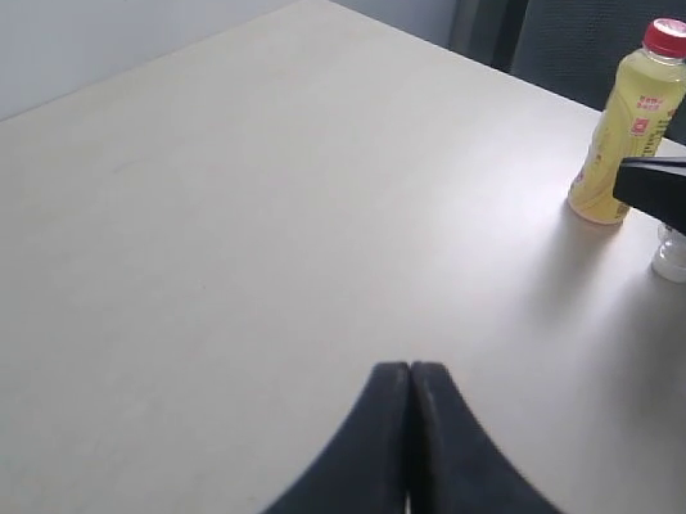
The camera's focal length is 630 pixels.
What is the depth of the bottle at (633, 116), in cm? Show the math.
Actual size ≈ 19.8 cm
Endpoints: (584, 218), (680, 21)
Size in pixels = √((680 − 584)² + (218 − 21)²) = 219 px
Depth = focal length × actual size / size in pixels = 630 × 19.8 / 219 = 57.0 cm
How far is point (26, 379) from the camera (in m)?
0.43
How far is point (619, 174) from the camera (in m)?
0.37
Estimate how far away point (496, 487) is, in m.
0.08
